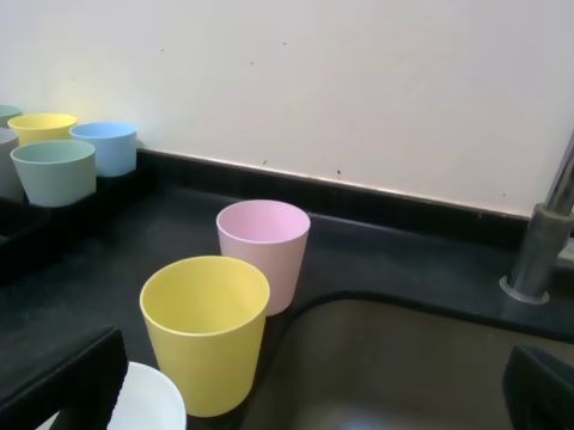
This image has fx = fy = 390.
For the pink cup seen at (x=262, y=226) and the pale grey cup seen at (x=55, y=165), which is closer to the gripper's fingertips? the pink cup
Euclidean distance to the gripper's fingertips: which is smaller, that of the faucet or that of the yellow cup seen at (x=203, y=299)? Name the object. the yellow cup
